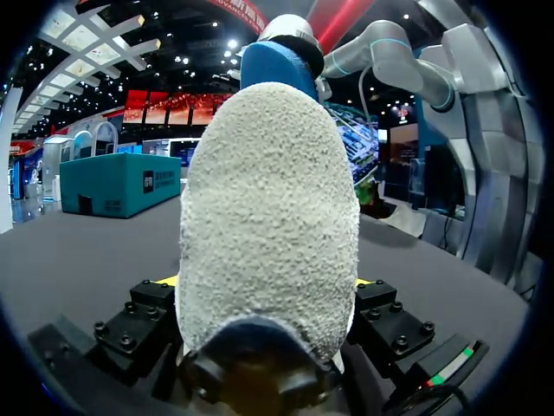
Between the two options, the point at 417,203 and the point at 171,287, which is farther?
the point at 417,203

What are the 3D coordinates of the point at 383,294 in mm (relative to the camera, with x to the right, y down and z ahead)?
(51, 39, 64)

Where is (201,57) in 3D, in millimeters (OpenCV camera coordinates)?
(-1987, -4277, 3638)

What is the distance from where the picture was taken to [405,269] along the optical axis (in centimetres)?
17.9

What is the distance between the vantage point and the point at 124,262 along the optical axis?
156 mm

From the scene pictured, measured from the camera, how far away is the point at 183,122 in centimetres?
509.1

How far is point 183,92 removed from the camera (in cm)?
485.5

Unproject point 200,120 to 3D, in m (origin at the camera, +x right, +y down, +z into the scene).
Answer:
(-2.336, -2.899, 5.272)

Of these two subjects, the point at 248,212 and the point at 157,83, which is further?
the point at 157,83

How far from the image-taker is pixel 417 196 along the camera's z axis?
5.806 feet

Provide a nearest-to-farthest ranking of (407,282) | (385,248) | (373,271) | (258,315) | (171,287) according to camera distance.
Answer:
1. (258,315)
2. (171,287)
3. (407,282)
4. (373,271)
5. (385,248)

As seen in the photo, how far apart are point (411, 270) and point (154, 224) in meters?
0.423

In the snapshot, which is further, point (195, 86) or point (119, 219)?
point (195, 86)

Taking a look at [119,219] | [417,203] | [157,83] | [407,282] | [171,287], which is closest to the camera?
[171,287]

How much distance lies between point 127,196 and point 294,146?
0.395 m

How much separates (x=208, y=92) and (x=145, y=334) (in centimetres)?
687.8

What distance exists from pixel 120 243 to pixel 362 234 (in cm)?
41.4

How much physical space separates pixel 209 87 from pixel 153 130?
242.2 centimetres

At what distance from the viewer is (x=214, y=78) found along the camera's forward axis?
4.804 metres

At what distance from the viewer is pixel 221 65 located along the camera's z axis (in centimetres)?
419.4

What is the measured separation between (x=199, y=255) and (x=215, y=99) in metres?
6.764

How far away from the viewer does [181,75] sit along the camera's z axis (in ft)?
13.945

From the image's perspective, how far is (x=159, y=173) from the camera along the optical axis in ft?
1.483
